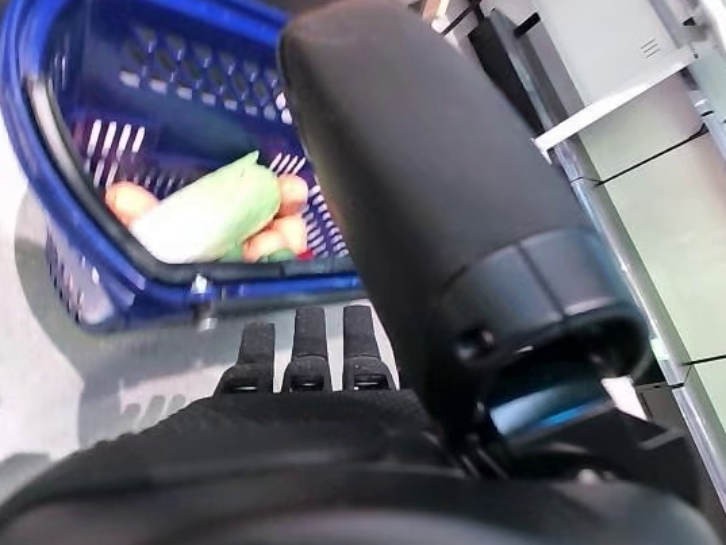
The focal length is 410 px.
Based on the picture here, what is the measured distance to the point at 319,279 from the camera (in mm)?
275

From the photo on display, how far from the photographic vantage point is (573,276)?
51 millimetres

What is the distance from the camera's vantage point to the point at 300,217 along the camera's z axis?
22.06 inches

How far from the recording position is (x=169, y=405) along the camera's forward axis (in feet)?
1.65

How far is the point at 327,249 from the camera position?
59.1 cm

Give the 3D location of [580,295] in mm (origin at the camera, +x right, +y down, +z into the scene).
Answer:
(26, 3, 50)

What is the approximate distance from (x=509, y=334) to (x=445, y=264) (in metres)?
0.01

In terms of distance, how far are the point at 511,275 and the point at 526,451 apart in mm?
24

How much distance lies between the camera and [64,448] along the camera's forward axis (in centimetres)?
42.5

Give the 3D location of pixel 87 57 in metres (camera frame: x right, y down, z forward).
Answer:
(-0.224, -0.175, 0.327)

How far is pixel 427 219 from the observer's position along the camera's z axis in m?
0.06

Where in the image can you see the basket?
[70,137]

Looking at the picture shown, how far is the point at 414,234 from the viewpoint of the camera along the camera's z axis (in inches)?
2.31
